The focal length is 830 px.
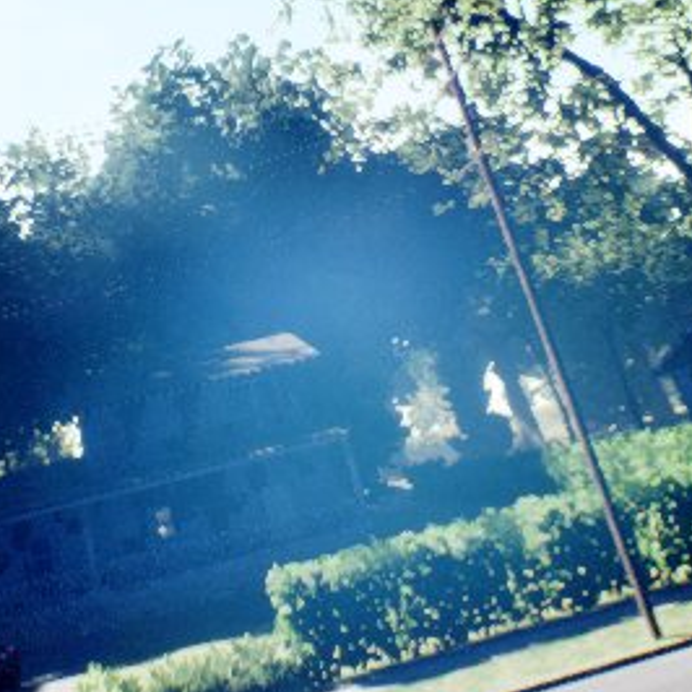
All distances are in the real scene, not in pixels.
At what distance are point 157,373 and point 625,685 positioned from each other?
1131 inches

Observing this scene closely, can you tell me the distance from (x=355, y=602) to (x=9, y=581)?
21875 mm

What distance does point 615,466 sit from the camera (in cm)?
3694

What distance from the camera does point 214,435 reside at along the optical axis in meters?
36.7

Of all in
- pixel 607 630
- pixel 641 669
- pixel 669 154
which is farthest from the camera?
pixel 669 154

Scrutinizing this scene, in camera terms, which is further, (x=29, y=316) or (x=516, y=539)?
(x=29, y=316)

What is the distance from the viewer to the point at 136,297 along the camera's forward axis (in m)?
63.6

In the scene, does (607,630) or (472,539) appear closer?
(607,630)

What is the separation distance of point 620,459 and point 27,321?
2959 cm

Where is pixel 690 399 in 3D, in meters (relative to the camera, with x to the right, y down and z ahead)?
(17.54, 2.26, 47.63)

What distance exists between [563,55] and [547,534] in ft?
41.8

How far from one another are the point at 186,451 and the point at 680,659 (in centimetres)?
2491

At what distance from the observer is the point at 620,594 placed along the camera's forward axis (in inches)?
785

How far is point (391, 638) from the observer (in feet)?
58.8

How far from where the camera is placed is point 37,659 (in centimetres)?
3170

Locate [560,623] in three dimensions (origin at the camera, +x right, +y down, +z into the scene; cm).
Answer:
(398, 520, 1814)

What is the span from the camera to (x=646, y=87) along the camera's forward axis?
89.9 ft

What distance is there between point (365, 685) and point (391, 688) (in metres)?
0.77

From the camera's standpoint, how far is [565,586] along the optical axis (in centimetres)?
1863

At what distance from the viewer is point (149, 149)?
5835 cm

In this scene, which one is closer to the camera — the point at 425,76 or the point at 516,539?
the point at 516,539

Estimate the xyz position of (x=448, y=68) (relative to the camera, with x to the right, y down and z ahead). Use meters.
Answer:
(2.03, -5.73, 16.79)

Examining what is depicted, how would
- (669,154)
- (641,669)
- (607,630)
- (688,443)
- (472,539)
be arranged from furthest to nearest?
(688,443)
(669,154)
(472,539)
(607,630)
(641,669)
